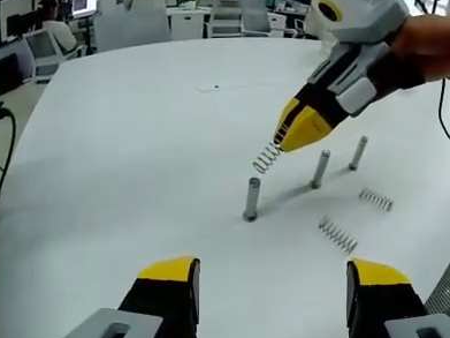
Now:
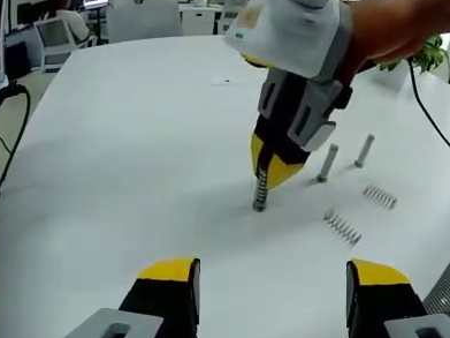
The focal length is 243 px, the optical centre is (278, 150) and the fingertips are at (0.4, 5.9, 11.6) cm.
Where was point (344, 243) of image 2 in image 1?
[340, 251]
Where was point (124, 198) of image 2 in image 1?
[120, 213]
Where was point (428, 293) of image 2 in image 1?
[430, 294]
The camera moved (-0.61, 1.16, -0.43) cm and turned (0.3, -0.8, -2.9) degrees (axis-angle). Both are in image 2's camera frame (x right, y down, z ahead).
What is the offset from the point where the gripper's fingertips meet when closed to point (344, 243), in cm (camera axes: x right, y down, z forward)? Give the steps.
In image 1: (340, 251)
Lens distortion: too large to triangulate
Depth by eye ≈ 26.1 cm
Right of the camera ≈ 7.7 cm
Down from the camera ≈ 10.9 cm
From the fingertips = (right, down, depth) − fingertips = (7.7, 10.9, 26.1) − (0.4, 5.9, 11.6) = (7.3, 5.0, 14.5) cm
Between the fingers? no
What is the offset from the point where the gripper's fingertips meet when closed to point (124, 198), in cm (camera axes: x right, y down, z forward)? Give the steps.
In image 1: (120, 213)
Lens distortion: too large to triangulate
Depth by eye ≈ 24.7 cm
Right of the camera ≈ -18.5 cm
Down from the camera ≈ 5.9 cm
From the fingertips = (right, down, depth) − fingertips = (-18.5, 5.9, 24.7) − (0.4, 5.9, 11.6) = (-18.9, 0.0, 13.1) cm
Between the fingers? no
